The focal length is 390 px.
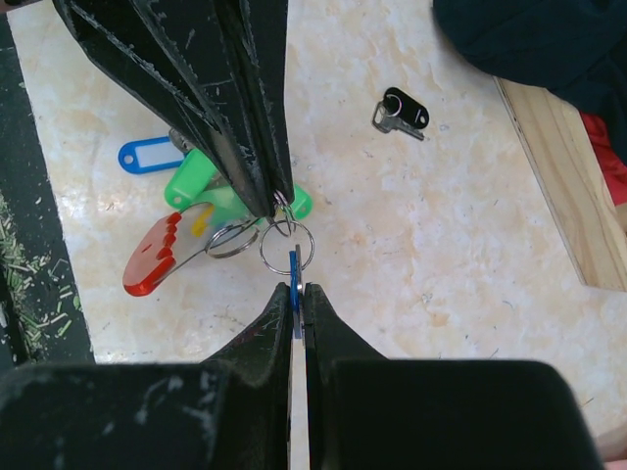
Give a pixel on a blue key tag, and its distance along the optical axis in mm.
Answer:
[148,154], 261 mm

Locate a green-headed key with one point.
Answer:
(210, 192)

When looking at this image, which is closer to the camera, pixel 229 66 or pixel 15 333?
pixel 229 66

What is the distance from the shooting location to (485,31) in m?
0.30

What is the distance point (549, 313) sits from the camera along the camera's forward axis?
402mm

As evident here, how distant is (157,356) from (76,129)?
16.2 centimetres

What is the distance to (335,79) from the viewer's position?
30.6 centimetres

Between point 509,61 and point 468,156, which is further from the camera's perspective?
point 468,156

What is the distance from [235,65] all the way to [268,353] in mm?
69

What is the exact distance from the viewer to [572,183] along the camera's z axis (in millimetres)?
355

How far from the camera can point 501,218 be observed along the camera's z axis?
1.220 feet

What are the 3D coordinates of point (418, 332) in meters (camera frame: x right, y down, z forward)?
(0.095, 0.085, 0.346)

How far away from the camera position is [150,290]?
155 mm

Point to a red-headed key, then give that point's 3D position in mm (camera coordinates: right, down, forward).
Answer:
(156, 259), at (-67, 9, 164)

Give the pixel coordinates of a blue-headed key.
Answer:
[294, 265]

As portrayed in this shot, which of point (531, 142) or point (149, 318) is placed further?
point (531, 142)

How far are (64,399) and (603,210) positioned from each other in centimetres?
42.8

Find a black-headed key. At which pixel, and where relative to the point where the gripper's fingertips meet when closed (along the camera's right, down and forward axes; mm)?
(402, 111), offset (79, -127, 174)

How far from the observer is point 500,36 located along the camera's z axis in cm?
29.5

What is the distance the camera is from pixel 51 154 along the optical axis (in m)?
0.24

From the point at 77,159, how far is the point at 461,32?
30.4 centimetres

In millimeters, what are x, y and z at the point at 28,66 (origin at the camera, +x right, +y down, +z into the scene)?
(-177, -107, 236)
